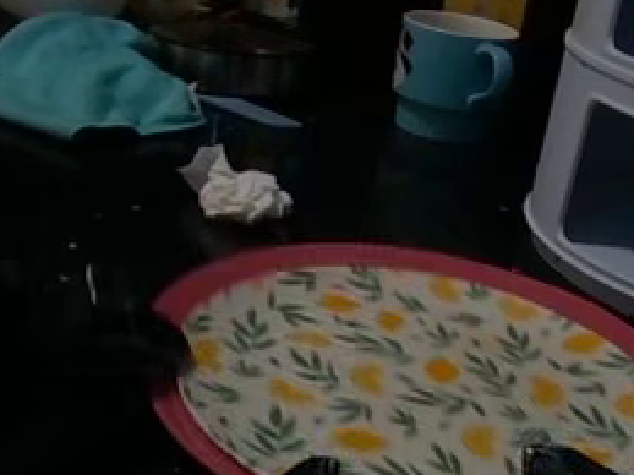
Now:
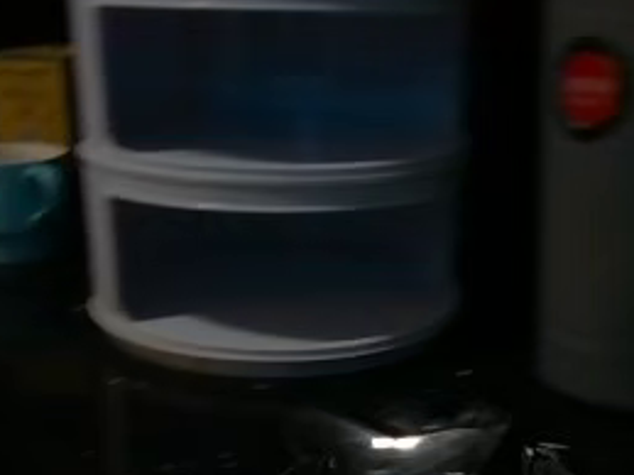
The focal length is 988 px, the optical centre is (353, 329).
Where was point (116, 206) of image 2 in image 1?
[591, 110]
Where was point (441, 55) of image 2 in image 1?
out of view
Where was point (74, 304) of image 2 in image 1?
[506, 204]
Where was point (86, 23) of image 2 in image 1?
out of view
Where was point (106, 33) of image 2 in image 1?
out of view
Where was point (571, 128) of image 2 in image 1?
out of view
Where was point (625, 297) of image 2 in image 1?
out of view
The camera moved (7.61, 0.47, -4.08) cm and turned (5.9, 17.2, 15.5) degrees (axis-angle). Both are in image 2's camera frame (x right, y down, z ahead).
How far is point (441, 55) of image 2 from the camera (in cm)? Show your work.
Match in image 1: out of view, so can't triangulate
Estimated depth: about 59.3 cm
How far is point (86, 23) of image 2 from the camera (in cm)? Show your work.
Match in image 1: out of view, so can't triangulate
Estimated depth: about 51.5 cm
